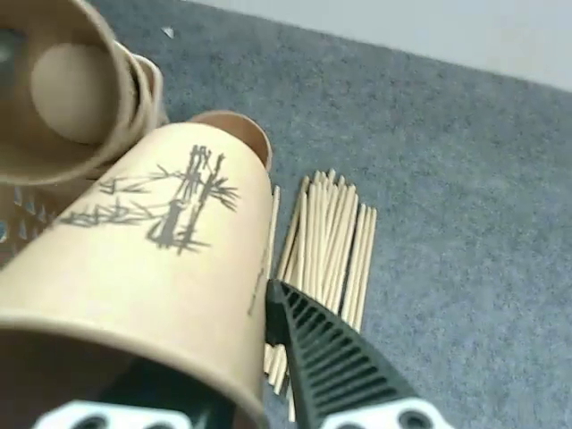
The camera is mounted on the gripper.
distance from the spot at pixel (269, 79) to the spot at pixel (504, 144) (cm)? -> 26.9 centimeters
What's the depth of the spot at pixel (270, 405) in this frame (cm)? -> 32.3 centimeters
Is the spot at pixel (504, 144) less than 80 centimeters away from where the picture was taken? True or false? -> True
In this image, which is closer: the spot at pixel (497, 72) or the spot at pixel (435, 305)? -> The spot at pixel (435, 305)
